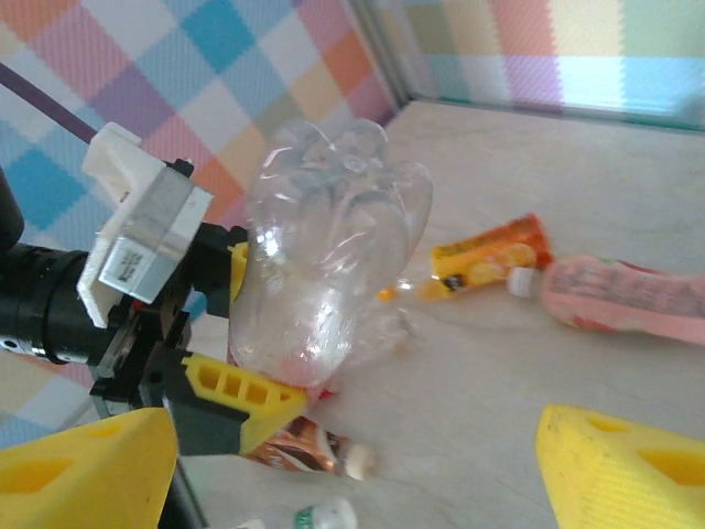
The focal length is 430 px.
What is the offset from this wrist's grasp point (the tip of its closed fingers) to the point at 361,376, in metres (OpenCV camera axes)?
(0.016, 0.096, 0.422)

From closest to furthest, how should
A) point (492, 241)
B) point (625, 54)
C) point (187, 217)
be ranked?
point (187, 217)
point (492, 241)
point (625, 54)

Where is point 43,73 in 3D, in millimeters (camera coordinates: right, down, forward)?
(-393, -249, 555)

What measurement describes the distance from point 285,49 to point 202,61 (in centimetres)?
14.7

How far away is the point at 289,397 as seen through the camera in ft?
0.693

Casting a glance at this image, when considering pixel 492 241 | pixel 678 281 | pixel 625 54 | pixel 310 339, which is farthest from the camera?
pixel 625 54

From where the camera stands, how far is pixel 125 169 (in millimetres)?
175

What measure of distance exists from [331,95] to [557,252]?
51.9 cm

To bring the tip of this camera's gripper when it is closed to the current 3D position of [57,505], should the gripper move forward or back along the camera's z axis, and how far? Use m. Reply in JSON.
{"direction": "back", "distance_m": 0.035}

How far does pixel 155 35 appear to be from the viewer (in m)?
0.611

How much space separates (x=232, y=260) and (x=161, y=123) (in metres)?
0.514

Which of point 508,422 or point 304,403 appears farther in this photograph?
point 508,422

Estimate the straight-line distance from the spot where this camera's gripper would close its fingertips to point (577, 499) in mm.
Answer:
44

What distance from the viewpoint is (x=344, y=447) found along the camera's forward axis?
43.4 centimetres

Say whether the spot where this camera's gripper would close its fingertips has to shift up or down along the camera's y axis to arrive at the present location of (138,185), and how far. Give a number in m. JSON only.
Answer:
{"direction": "up", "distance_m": 0.066}

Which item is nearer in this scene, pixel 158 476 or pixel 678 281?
pixel 158 476

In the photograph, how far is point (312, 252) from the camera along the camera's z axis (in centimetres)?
17.8

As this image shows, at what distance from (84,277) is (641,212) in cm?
52.7

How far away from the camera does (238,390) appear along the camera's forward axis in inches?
7.93

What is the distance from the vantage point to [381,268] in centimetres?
17.9

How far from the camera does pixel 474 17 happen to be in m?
0.634

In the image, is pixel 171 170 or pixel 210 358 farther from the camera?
pixel 210 358

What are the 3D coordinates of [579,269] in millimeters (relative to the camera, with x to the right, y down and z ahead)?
(213, 3, 393)

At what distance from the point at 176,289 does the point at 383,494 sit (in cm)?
31.3

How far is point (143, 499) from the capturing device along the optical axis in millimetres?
81

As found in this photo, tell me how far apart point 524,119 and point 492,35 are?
131 mm

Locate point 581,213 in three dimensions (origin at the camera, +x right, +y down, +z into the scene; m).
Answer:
(0.276, -0.062, 0.508)
